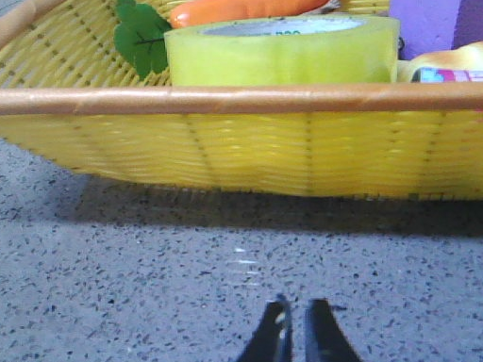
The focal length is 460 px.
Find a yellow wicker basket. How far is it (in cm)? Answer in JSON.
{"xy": [66, 100], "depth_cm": 16.3}
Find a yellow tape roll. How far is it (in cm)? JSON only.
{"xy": [316, 48], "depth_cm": 18.4}
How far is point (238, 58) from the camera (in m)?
0.190
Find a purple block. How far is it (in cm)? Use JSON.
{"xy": [440, 20], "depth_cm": 28.0}
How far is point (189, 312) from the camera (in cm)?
17.2
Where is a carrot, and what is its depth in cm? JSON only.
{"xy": [253, 5], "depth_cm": 33.7}
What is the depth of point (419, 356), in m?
0.155
